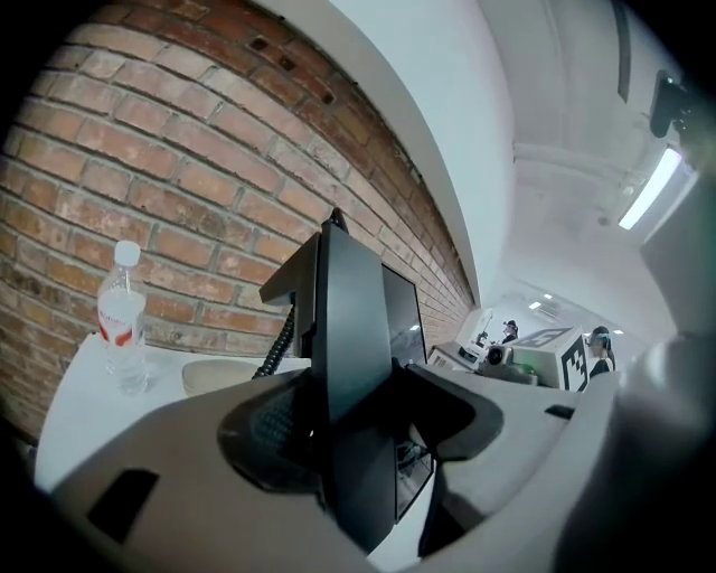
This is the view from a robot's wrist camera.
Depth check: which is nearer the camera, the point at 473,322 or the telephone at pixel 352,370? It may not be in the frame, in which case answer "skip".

The telephone at pixel 352,370.

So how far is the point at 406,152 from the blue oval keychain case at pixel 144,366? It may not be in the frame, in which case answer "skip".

skip

